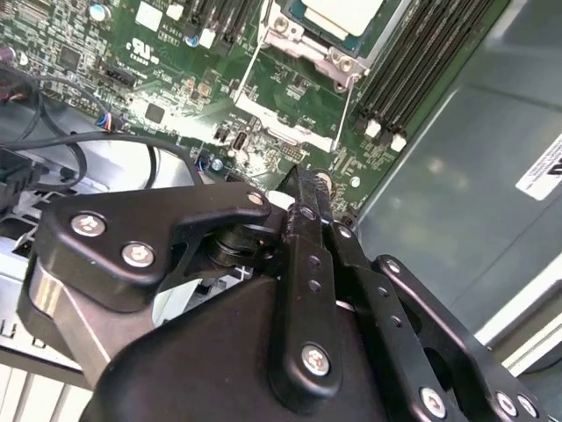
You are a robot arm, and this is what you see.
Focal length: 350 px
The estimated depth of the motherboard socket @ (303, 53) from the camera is 21.5 centimetres.
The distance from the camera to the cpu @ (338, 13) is 20.2 centimetres.
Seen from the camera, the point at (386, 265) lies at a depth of 12.3 centimetres.
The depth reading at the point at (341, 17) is 20.3 centimetres.
